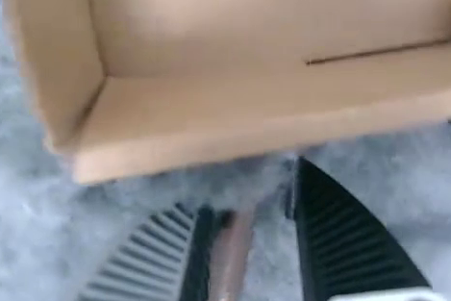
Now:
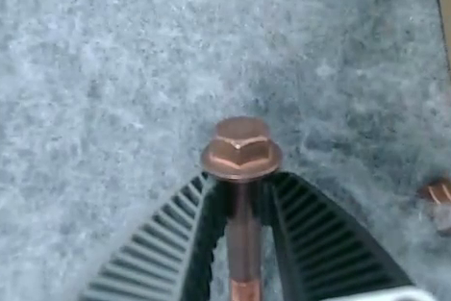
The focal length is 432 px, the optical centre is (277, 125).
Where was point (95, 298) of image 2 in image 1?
on the gripper
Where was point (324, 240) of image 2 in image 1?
on the gripper
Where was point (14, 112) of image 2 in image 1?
out of view
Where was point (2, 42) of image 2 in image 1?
out of view
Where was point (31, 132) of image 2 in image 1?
out of view
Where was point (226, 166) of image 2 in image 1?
out of view
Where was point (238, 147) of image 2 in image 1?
out of view
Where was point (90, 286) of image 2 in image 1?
on the gripper
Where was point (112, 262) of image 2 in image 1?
on the gripper
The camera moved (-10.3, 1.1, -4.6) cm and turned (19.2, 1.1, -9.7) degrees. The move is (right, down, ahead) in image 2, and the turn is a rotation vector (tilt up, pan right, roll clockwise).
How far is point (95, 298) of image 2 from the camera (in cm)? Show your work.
Same point in image 1: it moves with the camera, so can't triangulate
Depth by eye ≈ 7.8 cm
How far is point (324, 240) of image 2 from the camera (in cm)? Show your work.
Same point in image 1: it moves with the camera, so can't triangulate
Depth by eye ≈ 9.5 cm
